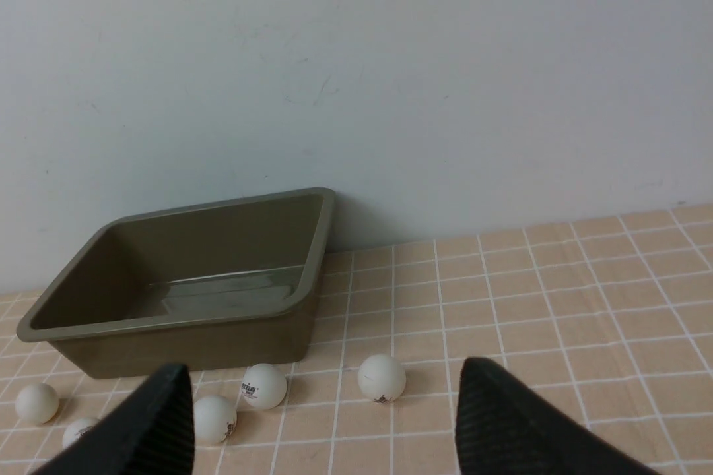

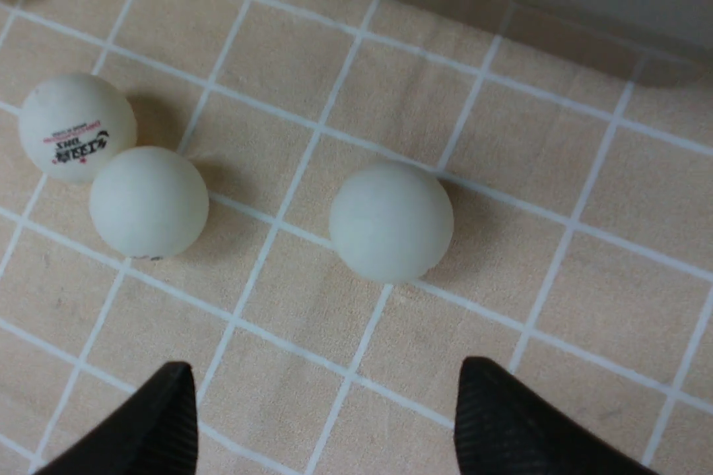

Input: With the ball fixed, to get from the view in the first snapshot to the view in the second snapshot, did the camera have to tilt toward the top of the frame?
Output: No.
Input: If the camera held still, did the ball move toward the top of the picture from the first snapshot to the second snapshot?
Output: Yes.
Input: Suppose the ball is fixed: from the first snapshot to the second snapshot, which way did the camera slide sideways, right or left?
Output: Right.
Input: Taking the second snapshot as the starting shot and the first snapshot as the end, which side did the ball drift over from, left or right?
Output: Left.
